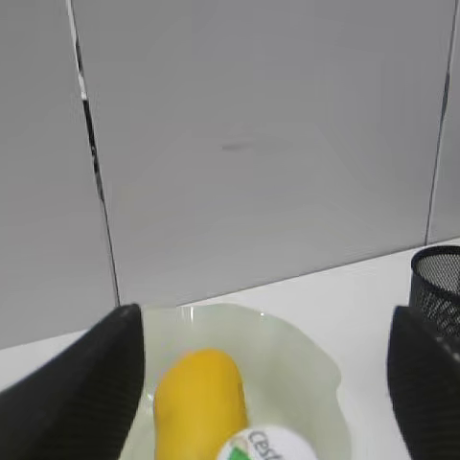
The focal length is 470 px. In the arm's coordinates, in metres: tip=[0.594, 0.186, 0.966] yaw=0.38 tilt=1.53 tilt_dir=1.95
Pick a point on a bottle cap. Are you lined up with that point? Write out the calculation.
Bottle cap: at (267, 447)
Spot straight below the gripper: (260, 454)
Offset right in the picture ≈ 0.002 m
Offset up in the picture ≈ 0.002 m
Picture right, in the arm's axes = (cos(yaw), sin(yaw)) = (cos(0.38), sin(0.38)) = (0.929, 0.371)
Picture up, in the arm's axes = (-sin(yaw), cos(yaw)) = (-0.371, 0.929)
Move = offset right * picture right + offset up * picture up = 0.002 * (0.929, 0.371) + 0.002 * (-0.371, 0.929) = (0.001, 0.003) m
Target = tip + move = (0.594, 0.186) + (0.001, 0.003) = (0.595, 0.189) m
Distance to move = sqrt(0.001^2 + 0.003^2) = 0.003 m
Lined up (within 0.02 m)? 0.003 < 0.02, so yes
